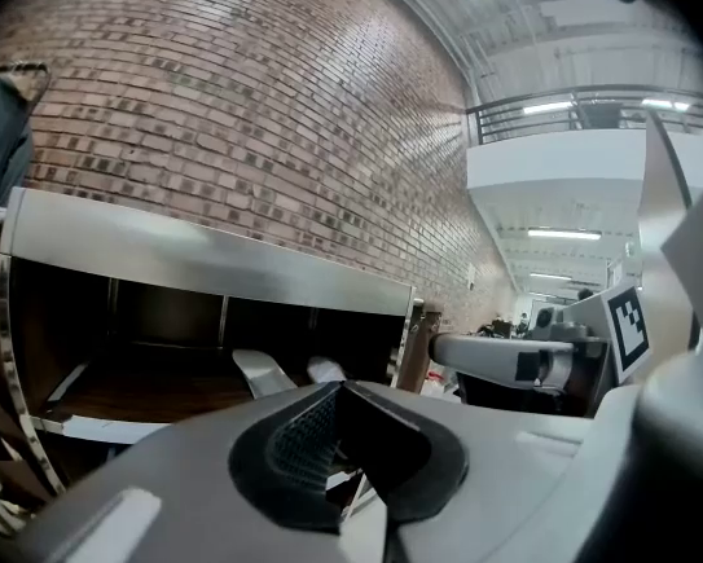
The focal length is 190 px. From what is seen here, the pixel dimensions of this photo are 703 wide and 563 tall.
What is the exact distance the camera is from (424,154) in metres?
1.497

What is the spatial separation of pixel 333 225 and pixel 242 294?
0.768m

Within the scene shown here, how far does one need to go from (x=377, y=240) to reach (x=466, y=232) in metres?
1.771

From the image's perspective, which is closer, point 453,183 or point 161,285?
point 161,285

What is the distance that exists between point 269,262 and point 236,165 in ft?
2.119

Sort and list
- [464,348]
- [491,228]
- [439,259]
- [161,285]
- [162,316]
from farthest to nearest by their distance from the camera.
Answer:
1. [491,228]
2. [439,259]
3. [162,316]
4. [161,285]
5. [464,348]

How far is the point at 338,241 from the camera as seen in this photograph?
965 millimetres

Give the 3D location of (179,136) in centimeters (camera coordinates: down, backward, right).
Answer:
(-53.2, -45.5, -59.9)

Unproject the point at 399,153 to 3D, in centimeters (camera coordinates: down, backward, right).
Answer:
(-91.8, -125.9, 35.2)

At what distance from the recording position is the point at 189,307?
497 mm

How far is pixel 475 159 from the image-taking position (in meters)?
2.255

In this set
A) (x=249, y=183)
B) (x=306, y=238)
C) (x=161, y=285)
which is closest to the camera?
(x=161, y=285)

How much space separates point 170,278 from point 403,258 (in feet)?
4.351

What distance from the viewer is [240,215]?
650 millimetres

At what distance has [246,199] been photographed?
25.98 inches

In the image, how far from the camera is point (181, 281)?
17.7 centimetres

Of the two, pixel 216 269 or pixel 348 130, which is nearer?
pixel 216 269

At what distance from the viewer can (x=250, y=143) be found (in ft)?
2.078

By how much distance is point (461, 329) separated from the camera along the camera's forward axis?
2457 mm

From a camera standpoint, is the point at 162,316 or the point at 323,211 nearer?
the point at 162,316

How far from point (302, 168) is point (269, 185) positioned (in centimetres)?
18.2

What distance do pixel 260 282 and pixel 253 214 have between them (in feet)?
1.887

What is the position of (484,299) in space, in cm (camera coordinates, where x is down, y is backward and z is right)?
(31.8, -330.3, 249.7)
